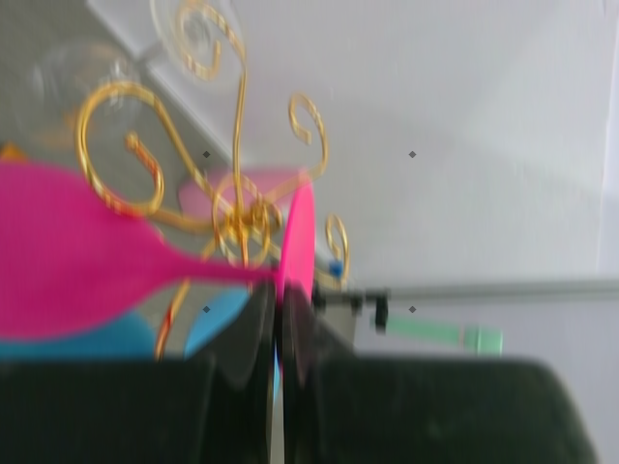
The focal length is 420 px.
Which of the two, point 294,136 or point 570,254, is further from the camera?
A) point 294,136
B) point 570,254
B) point 570,254
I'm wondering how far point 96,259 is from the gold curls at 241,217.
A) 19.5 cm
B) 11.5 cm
B) 11.5 cm
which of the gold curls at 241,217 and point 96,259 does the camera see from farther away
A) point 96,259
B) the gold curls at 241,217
B) the gold curls at 241,217
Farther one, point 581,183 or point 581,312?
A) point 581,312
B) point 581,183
A) point 581,312
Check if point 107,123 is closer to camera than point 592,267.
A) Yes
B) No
A) Yes
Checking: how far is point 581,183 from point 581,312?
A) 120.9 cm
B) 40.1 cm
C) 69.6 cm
B) 40.1 cm
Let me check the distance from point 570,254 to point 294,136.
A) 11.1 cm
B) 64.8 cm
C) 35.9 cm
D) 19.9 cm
B) 64.8 cm
